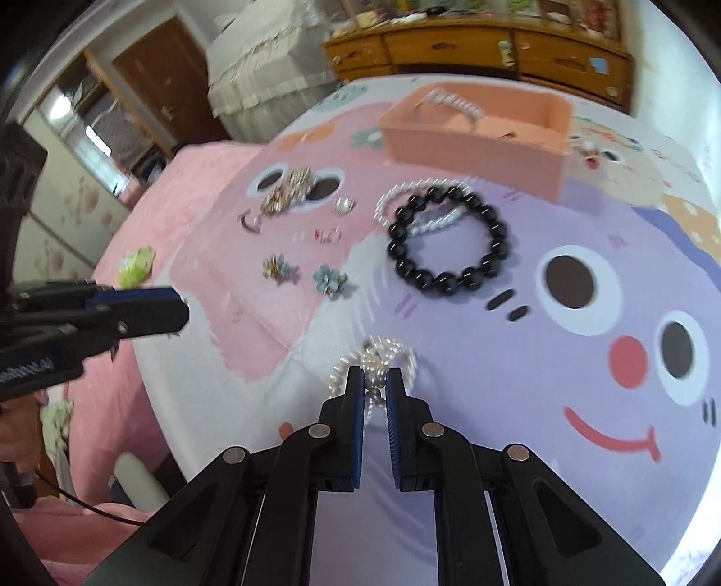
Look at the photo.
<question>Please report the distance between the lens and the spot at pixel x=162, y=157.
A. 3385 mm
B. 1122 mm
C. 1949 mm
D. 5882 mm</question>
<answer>C. 1949 mm</answer>
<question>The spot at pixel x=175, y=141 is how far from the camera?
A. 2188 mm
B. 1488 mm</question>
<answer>A. 2188 mm</answer>
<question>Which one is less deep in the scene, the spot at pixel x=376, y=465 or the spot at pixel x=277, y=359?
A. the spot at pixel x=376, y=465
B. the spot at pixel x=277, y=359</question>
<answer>A. the spot at pixel x=376, y=465</answer>
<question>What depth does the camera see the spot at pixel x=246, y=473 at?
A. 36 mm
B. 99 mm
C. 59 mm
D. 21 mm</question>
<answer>C. 59 mm</answer>
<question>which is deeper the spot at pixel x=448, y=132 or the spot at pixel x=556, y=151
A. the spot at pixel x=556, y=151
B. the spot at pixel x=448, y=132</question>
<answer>B. the spot at pixel x=448, y=132</answer>
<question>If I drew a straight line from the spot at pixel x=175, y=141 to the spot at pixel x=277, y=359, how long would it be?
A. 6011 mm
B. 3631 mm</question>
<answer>B. 3631 mm</answer>
